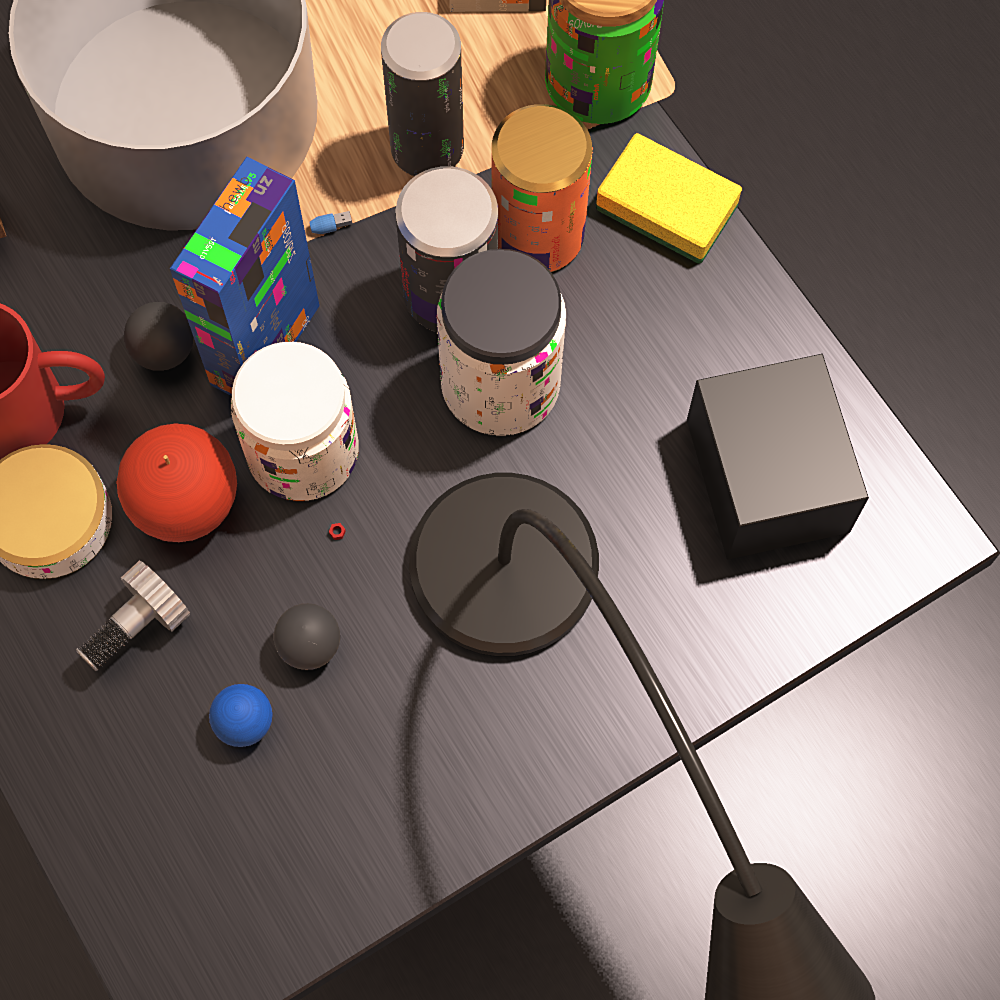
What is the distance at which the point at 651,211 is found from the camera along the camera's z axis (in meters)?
1.298

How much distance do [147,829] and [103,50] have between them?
22.77 inches

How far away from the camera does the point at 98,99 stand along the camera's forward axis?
53.34 inches

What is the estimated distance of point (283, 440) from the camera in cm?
115.7

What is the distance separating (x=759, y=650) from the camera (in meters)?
1.216

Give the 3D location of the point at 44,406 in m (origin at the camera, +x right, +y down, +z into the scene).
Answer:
(-0.302, -0.062, 1.231)

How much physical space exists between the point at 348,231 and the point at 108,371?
0.644 ft

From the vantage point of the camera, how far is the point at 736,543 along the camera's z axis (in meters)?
1.207

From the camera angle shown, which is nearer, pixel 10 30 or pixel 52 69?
pixel 10 30

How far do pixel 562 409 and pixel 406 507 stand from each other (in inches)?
5.04

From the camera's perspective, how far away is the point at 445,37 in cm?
122.2

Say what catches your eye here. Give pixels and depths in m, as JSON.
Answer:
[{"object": "jar", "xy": [295, 421], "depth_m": 1.162}, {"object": "can", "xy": [51, 511], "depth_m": 1.211}]

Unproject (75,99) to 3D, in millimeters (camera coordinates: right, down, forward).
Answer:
(-310, -292, 1355)

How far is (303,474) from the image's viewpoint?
1.201 metres

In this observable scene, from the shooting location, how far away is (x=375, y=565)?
1236mm

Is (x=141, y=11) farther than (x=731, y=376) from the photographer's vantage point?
Yes

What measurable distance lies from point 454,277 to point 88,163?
0.918 feet

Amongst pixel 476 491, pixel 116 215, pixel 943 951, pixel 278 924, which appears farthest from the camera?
pixel 943 951
